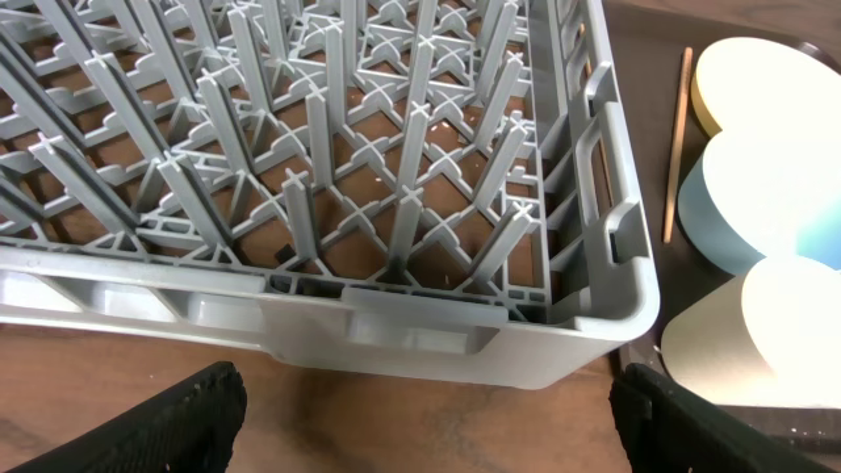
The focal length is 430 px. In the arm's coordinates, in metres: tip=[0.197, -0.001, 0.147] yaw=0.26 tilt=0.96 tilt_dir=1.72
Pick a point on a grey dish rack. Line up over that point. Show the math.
Grey dish rack: at (181, 80)
Spot straight below the gripper: (376, 433)
Gap right in the image ≈ -0.141 m
Gap up in the image ≈ 0.204 m
Image right, in the arm's axes = (cos(yaw), sin(yaw)) = (cos(0.26), sin(0.26)) = (0.966, 0.257)
Image up, in the arm's axes = (-sin(yaw), cos(yaw)) = (-0.257, 0.966)
Move = gap right * image right + gap up * image up = -0.141 * (0.966, 0.257) + 0.204 * (-0.257, 0.966) = (-0.189, 0.161) m
New position = tip + move = (0.197, -0.001) + (-0.189, 0.161) = (0.008, 0.160) m
Length of the move = sqrt((-0.189)^2 + 0.161^2) = 0.248 m
Lined up to begin with (within 0.02 m)? 0.248 >= 0.02, so no
